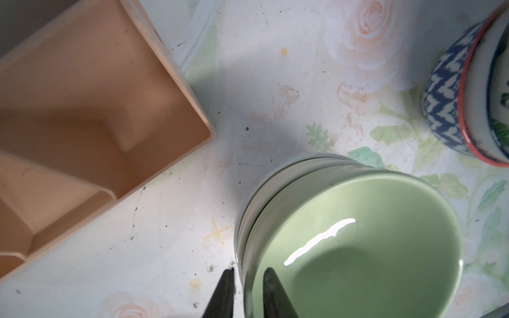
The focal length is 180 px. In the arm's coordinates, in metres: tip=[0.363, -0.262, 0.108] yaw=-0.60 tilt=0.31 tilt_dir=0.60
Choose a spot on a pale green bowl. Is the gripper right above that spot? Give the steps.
Pale green bowl: at (358, 247)
Going straight down, the gripper lands at: (250, 267)
Gap right in the image ≈ 0.079 m
Gap up in the image ≈ -0.009 m, ignoring height (the point only appears above the landing spot because of the viewpoint)
Image right, in the arm's axes = (cos(yaw), sin(yaw)) = (cos(-0.60), sin(-0.60)) = (0.825, -0.565)
Image up, in the arm's axes = (-sin(yaw), cos(yaw)) = (0.565, 0.825)
Move = gap right * image right + gap up * image up = 0.079 * (0.825, -0.565) + (-0.009) * (0.565, 0.825) = (0.060, -0.052) m
Goal = tip + move = (0.363, -0.262) + (0.060, -0.052) = (0.423, -0.314) m
Distance to move = sqrt(0.060^2 + (-0.052)^2) = 0.079 m
Lined up (within 0.02 m)? 0.079 >= 0.02, so no
